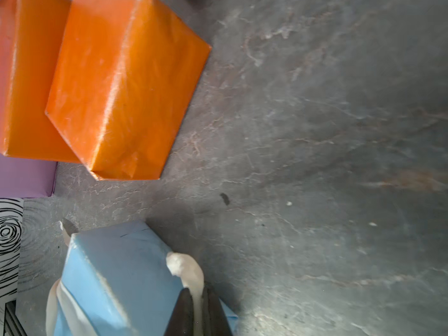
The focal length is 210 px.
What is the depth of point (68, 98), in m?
0.208
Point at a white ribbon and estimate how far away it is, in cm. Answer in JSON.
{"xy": [187, 271], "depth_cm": 10.4}
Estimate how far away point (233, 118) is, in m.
0.184
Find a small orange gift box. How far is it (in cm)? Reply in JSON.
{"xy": [132, 60], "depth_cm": 15.3}
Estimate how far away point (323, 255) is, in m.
0.139
